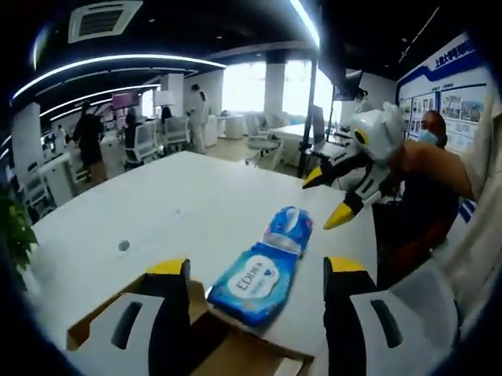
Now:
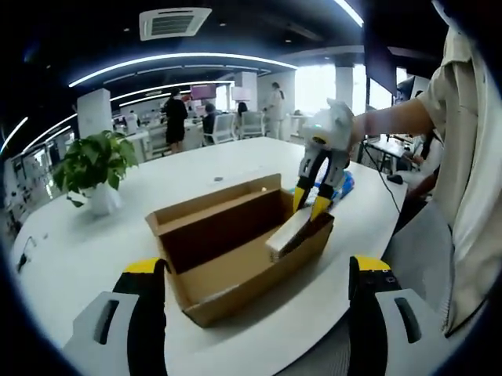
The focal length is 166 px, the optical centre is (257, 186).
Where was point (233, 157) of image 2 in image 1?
[143, 195]
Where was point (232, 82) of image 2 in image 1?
[159, 86]
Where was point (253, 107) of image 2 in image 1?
[178, 112]
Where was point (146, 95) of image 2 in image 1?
[75, 105]
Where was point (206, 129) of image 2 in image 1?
[128, 143]
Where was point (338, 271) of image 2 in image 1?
out of view
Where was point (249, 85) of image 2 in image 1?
[175, 88]
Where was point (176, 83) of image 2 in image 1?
[103, 90]
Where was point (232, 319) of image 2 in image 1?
out of view
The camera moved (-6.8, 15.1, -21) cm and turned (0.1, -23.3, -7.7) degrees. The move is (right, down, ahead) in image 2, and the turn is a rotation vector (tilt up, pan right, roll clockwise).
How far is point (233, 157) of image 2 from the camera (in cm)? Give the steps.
In image 1: (143, 195)
Lens distortion: too large to triangulate
Depth ≈ 89.2 cm
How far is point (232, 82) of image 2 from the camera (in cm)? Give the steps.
In image 1: (159, 86)
Lens distortion: too large to triangulate
Depth ≈ 579.3 cm
